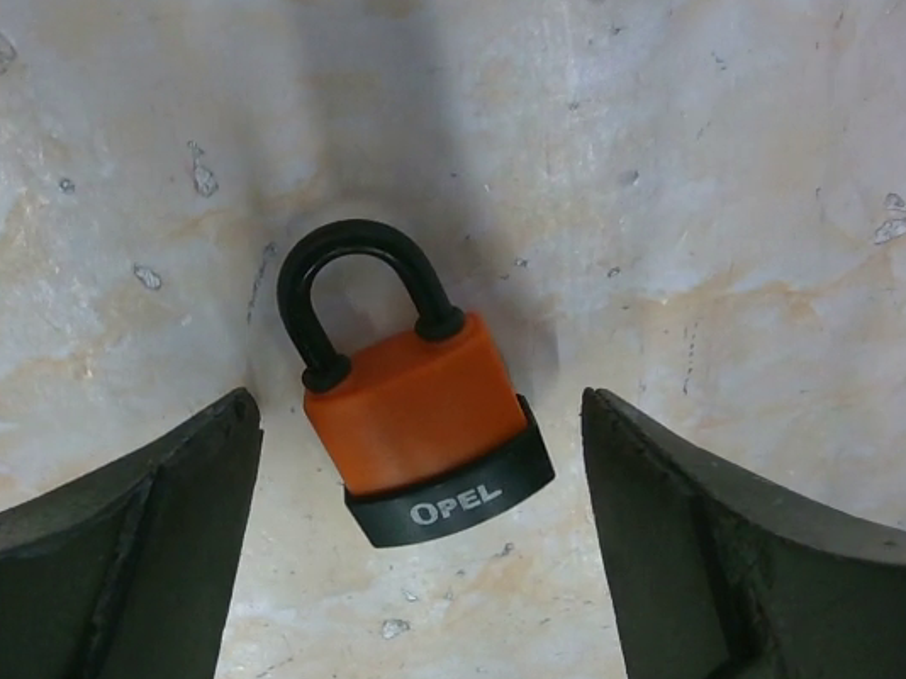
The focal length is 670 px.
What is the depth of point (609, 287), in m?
0.150
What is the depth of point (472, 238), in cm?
14.0
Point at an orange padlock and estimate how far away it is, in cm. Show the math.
Location: (430, 435)
Endpoints: (334, 223), (469, 525)
Size in the image = sqrt((469 - 334)^2 + (525 - 223)^2) = 331 px
Real size: about 7.2 cm
Depth = focal length * real size / size in the image = 670 * 7.2 / 331 = 14.6 cm
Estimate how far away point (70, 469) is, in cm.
15.5
